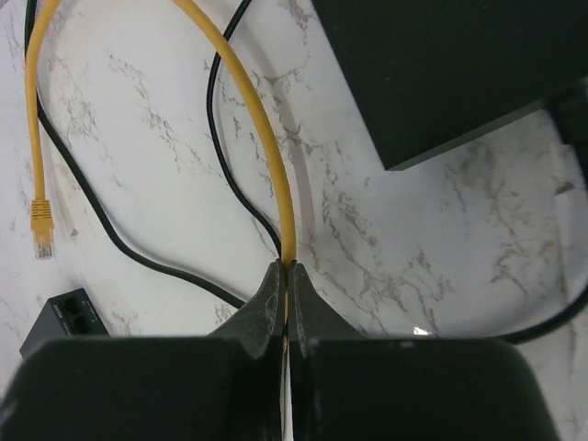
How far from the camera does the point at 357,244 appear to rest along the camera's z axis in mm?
146

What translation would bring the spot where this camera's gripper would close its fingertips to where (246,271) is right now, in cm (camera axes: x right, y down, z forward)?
(-2.1, 0.5, 3.3)

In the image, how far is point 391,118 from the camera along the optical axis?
93 mm

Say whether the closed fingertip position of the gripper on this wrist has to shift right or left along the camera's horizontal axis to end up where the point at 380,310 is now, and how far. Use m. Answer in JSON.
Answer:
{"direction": "right", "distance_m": 0.038}

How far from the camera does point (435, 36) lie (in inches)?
3.32

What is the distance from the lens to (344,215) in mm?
147

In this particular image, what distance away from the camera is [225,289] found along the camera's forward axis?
19.3cm

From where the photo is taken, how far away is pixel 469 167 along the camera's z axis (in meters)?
0.12

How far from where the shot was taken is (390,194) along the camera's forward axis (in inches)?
5.33

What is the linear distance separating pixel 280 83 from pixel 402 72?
0.07 m

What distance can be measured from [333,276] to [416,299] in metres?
0.04

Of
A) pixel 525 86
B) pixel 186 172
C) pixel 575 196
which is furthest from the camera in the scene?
pixel 186 172

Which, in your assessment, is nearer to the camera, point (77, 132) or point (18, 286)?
point (77, 132)

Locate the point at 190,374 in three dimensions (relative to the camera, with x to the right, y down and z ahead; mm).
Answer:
(-9, 14, 32)

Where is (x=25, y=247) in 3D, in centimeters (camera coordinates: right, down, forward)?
(-24.3, 2.4, 32.3)

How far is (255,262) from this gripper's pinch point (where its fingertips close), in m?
0.03

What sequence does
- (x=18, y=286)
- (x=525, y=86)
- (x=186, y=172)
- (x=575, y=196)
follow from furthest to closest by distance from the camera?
(x=18, y=286), (x=186, y=172), (x=575, y=196), (x=525, y=86)

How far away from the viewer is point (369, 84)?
9.5 cm

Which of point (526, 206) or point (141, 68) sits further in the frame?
point (141, 68)

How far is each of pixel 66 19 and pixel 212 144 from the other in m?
0.14

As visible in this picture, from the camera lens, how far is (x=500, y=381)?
0.03m

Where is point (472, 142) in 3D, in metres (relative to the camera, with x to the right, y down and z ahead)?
(0.059, -0.026, 0.117)

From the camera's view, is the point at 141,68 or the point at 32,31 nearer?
the point at 141,68

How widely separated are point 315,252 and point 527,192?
8.2 cm

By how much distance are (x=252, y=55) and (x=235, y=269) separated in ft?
0.34

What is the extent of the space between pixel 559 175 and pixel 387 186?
5.3 cm

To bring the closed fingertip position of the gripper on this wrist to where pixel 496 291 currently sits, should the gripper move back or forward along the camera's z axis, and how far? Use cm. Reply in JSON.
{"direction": "back", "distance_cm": 2.7}
